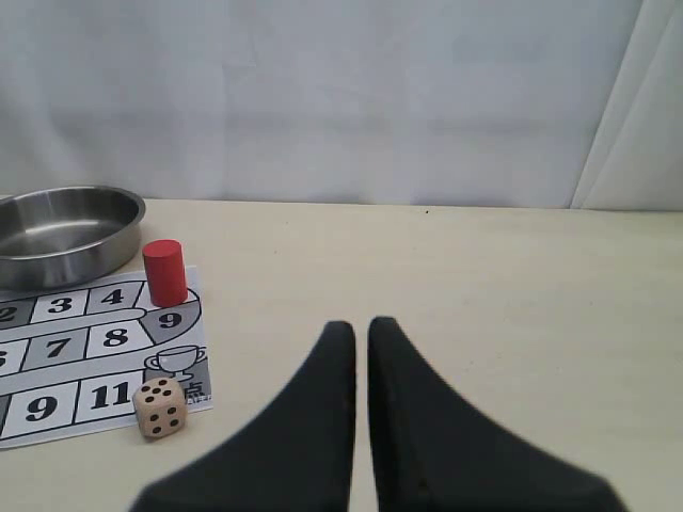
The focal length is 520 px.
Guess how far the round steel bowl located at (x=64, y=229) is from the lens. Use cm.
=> Roughly 62.7 cm.
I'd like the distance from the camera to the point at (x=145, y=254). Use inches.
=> About 18.7 in from the camera.
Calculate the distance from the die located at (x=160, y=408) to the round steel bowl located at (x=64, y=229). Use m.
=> It's about 0.365 m.
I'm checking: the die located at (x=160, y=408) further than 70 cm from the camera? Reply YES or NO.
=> NO
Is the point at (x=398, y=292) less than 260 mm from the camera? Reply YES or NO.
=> NO
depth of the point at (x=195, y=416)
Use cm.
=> Depth: 38.0 cm.
